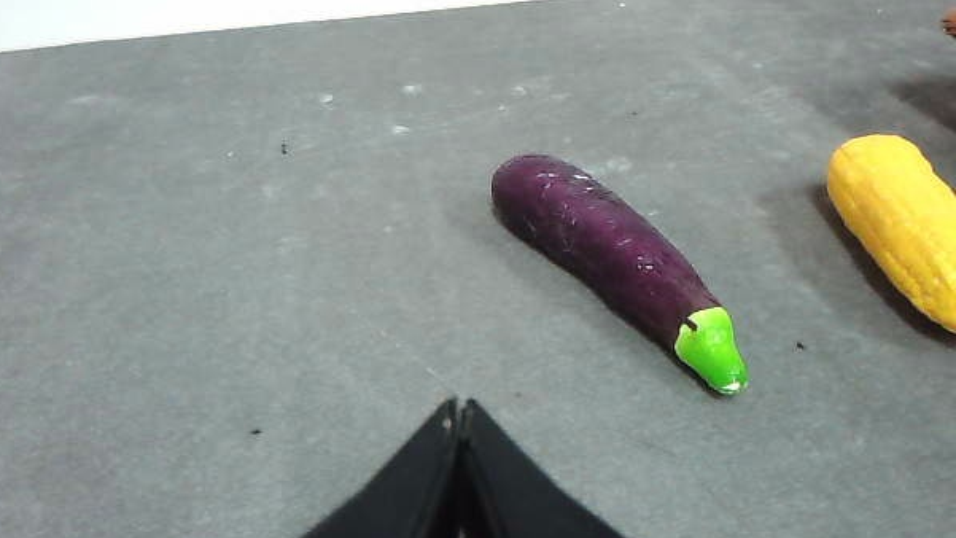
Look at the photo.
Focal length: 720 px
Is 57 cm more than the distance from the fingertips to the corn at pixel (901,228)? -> yes
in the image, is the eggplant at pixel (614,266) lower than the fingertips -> No.
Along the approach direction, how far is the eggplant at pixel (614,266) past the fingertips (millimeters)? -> The eggplant at pixel (614,266): 174 mm.
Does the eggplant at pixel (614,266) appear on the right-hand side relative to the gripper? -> yes
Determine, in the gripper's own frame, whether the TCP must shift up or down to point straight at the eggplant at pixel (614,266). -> Move the gripper down.
